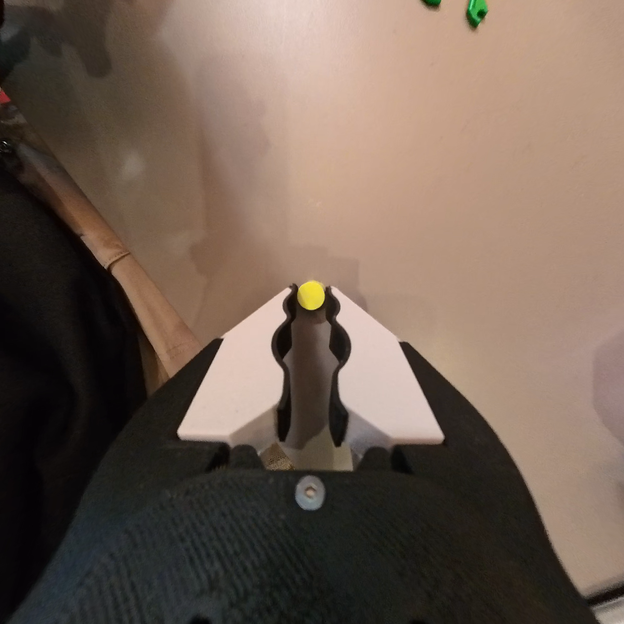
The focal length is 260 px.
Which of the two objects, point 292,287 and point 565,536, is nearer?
point 292,287

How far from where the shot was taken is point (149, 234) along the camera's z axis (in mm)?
166

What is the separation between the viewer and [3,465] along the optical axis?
0.413ft

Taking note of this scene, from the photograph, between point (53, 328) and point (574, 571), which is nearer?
point (53, 328)

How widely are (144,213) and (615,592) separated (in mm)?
399

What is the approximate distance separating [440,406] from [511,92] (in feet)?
0.51

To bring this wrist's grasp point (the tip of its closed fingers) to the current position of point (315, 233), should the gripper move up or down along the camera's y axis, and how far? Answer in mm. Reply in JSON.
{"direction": "up", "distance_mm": 32}

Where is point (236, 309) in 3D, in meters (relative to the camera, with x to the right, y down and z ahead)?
(-0.049, -0.002, 0.169)

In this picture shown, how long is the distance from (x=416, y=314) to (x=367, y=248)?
49mm

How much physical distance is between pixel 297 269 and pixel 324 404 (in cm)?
9.1

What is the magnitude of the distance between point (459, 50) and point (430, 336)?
144 millimetres

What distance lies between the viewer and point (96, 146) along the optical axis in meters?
0.16

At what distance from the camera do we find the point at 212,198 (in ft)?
0.51

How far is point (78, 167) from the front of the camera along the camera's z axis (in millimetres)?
161

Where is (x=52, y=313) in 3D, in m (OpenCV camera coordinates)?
(-0.156, 0.001, 0.157)

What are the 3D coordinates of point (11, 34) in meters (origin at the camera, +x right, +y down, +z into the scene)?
(-0.172, -0.158, 0.150)

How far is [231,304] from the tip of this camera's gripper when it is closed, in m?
0.06

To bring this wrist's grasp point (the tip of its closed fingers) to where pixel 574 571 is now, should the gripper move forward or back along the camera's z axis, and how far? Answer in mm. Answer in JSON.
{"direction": "forward", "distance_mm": 26}

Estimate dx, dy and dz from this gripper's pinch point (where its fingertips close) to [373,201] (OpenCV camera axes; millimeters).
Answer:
(34, -47, -7)

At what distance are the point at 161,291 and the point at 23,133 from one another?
0.16 metres

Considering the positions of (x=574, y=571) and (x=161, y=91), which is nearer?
(x=161, y=91)

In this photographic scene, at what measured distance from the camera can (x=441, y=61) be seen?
128 mm

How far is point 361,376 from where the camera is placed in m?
0.08

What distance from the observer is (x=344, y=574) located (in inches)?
1.60

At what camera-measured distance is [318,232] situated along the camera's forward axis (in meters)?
0.15

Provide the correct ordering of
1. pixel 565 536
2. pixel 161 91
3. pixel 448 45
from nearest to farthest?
pixel 448 45 < pixel 161 91 < pixel 565 536

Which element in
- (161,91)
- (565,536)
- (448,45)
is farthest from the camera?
(565,536)
